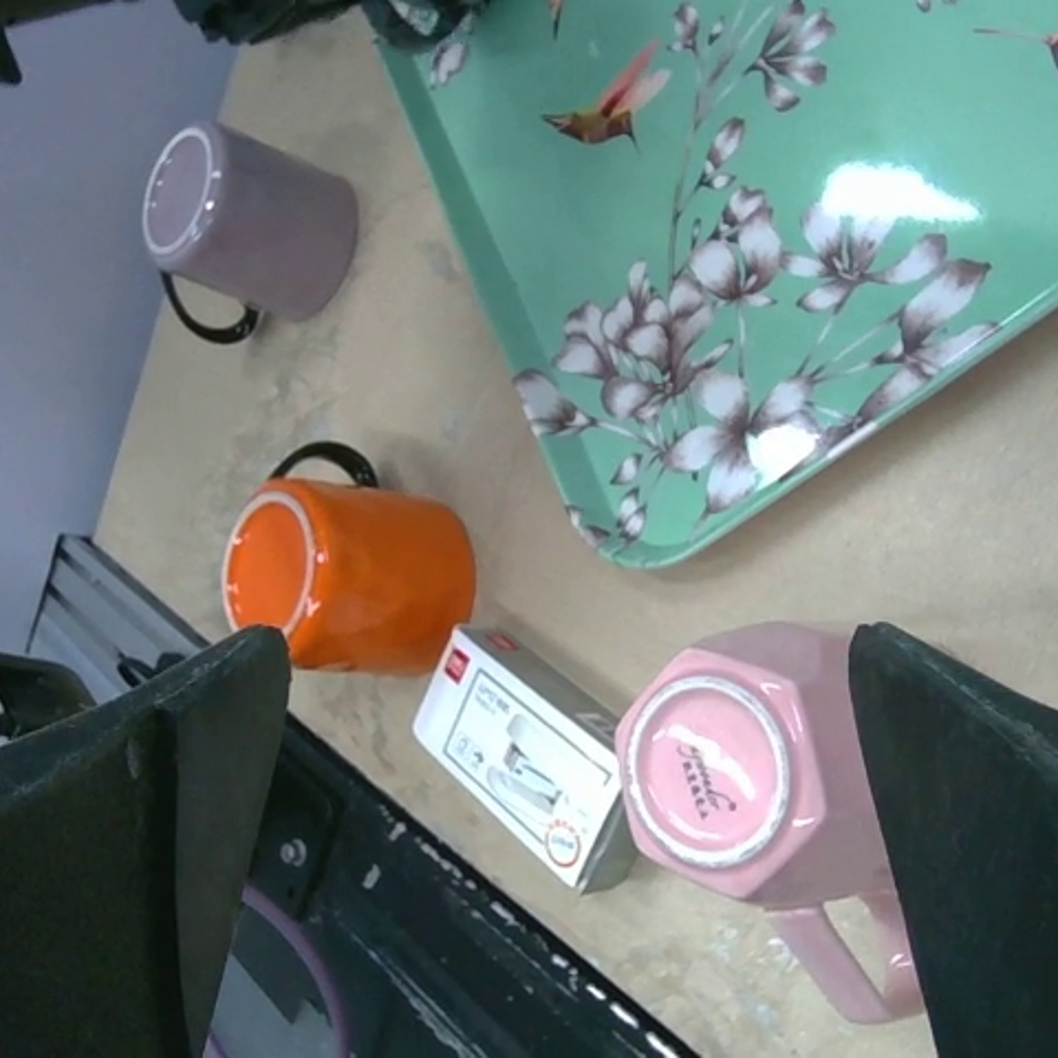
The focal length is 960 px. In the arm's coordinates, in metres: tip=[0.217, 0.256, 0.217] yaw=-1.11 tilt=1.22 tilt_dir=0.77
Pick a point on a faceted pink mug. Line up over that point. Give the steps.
Faceted pink mug: pixel (750, 814)
Going straight down, the gripper lands at: (982, 694)
Offset right in the picture ~ -0.024 m
Offset up in the picture ~ -0.032 m
Picture right, in the arm's axes = (cos(yaw), sin(yaw)) = (cos(-1.11), sin(-1.11)) = (0.445, -0.896)
Picture up, in the arm's axes = (-sin(yaw), cos(yaw)) = (0.896, 0.445)
Move = offset right * picture right + offset up * picture up = -0.024 * (0.445, -0.896) + (-0.032) * (0.896, 0.445) = (-0.039, 0.007) m
Target = tip + move = (0.217, 0.256) + (-0.039, 0.007) = (0.178, 0.263) m
Length of the move = sqrt((-0.039)**2 + 0.007**2) = 0.040 m
Already lined up (within 0.02 m)? 0.040 >= 0.02, so no
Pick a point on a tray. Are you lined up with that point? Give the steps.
Tray: pixel (783, 192)
Going straight down, the gripper lands at: (982, 694)
Offset right in the picture ~ -0.054 m
Offset up in the picture ~ 0.193 m
Picture right, in the arm's axes = (cos(yaw), sin(yaw)) = (cos(-1.11), sin(-1.11)) = (0.445, -0.896)
Picture up, in the arm's axes = (-sin(yaw), cos(yaw)) = (0.896, 0.445)
Move = offset right * picture right + offset up * picture up = -0.054 * (0.445, -0.896) + 0.193 * (0.896, 0.445) = (0.149, 0.134) m
Target = tip + move = (0.217, 0.256) + (0.149, 0.134) = (0.366, 0.390) m
Length of the move = sqrt(0.149**2 + 0.134**2) = 0.200 m
Lined up (within 0.02 m)? 0.200 >= 0.02, so no
